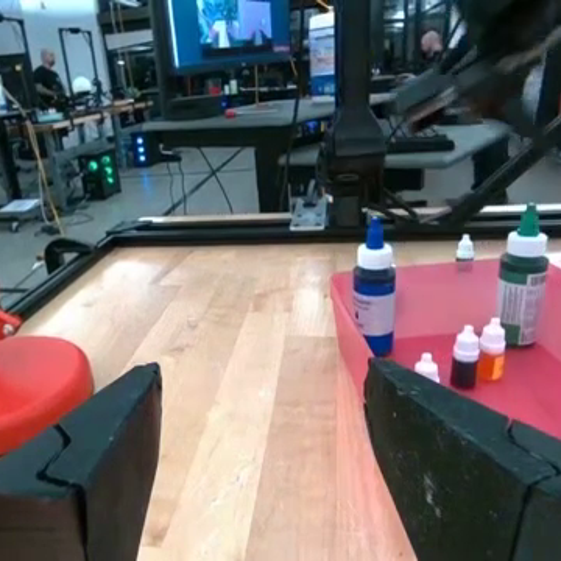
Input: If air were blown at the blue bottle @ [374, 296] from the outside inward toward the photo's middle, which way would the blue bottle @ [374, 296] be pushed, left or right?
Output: Left.
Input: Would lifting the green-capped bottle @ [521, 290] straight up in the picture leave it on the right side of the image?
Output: Yes.
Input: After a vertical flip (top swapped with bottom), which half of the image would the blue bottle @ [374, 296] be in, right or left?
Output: Right.
